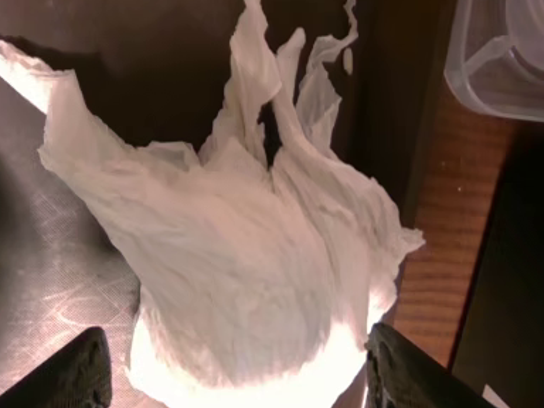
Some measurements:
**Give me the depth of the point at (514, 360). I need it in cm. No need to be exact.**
13

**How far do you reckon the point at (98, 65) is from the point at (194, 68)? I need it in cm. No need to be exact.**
2

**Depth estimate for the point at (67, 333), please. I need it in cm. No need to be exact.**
12

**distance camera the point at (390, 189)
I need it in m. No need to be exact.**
0.13

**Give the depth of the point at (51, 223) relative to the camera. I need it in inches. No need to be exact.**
4

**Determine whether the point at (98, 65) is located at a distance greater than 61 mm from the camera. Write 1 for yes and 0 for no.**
1

